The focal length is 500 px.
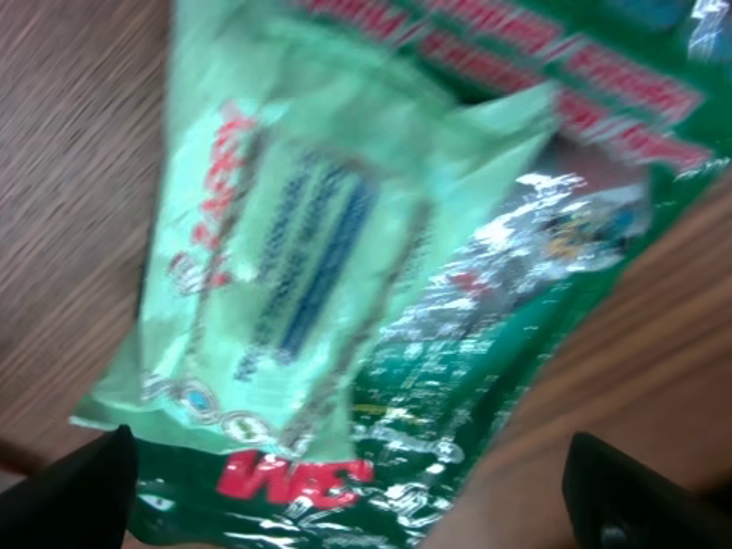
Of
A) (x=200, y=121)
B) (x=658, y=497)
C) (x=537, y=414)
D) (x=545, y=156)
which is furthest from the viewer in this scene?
(x=537, y=414)

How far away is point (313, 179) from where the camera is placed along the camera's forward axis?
97 millimetres

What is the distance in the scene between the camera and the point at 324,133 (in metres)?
0.095

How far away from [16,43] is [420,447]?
0.564ft

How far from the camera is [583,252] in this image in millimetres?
130

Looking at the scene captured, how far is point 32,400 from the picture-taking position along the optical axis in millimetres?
175

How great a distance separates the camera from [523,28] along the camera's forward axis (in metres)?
0.100

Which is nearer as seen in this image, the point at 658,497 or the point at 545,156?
the point at 658,497

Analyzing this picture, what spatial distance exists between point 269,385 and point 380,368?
0.045 m

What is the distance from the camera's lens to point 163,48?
0.115 meters

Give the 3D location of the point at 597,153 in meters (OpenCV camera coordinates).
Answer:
(0.053, -0.028, 0.114)

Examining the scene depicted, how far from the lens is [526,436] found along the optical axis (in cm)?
21.1

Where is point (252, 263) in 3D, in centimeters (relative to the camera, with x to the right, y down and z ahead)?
(-2.4, -0.2, 10.5)

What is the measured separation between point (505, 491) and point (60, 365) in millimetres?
196

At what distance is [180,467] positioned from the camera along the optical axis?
0.183 metres

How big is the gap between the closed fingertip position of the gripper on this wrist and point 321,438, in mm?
53

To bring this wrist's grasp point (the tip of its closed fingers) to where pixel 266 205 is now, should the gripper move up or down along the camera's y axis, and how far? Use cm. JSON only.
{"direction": "up", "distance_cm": 4.8}

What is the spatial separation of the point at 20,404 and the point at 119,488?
0.122 metres

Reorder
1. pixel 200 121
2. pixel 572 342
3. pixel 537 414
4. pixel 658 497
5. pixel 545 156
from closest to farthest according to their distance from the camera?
pixel 658 497 < pixel 200 121 < pixel 545 156 < pixel 572 342 < pixel 537 414

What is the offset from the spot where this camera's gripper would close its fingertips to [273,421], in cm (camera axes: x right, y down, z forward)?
(-2.2, 0.5, 3.8)

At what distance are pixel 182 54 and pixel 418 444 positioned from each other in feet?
0.492

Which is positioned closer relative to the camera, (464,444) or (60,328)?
(60,328)

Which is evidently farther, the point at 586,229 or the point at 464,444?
the point at 464,444

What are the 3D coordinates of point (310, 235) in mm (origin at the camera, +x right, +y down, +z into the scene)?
(-12, -8, 103)

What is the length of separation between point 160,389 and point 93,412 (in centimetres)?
2.8

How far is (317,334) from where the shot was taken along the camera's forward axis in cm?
11.7

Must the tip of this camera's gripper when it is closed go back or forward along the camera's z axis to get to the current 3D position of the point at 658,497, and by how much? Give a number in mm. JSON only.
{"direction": "back", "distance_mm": 26}
